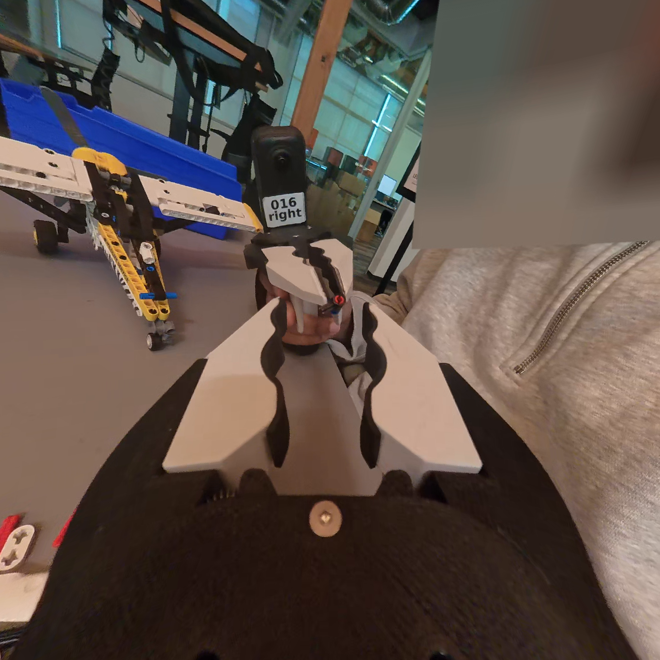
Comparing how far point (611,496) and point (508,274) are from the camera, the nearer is point (611,496).
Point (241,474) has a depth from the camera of 0.064 metres.
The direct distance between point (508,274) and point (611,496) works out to 0.174 metres.
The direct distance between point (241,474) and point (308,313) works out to 0.201 metres.
